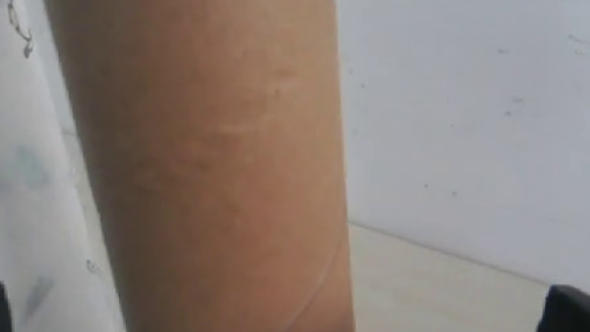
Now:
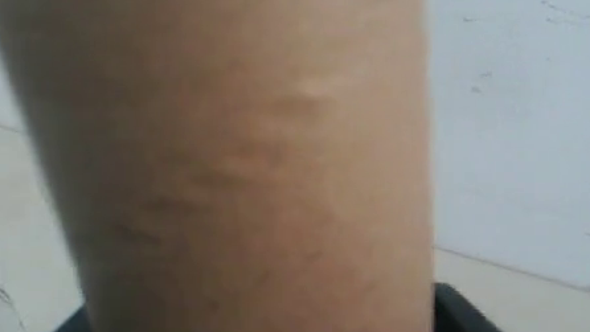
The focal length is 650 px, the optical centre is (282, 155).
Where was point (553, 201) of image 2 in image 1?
[580, 219]
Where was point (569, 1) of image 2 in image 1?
out of view
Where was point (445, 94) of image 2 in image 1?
[480, 117]
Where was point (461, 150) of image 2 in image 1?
[494, 168]
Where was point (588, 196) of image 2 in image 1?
out of view
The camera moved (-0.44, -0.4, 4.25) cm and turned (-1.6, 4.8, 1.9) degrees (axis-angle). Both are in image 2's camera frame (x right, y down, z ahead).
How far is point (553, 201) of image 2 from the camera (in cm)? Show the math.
Same point in image 1: (580, 219)
Lens distortion: small
Without the rotation = (580, 219) rotated by (1.6, -4.8, -1.9) degrees = (517, 190)
Shift in x = 517 - 553 = -36 px
Pixels from centre = 517 - 282 = 235 px
Depth = (focal length × move right - pixels from centre × move ahead) / shift = (650 × (-0.44) - 235 × 4.25) / (-36) = (-286 - 998.75) / (-36) = -1284.75 / (-36) = 35.7 cm
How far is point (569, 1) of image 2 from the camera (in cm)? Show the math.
Same point in image 1: out of view, so can't triangulate
Estimated depth ≈ 30.5 cm
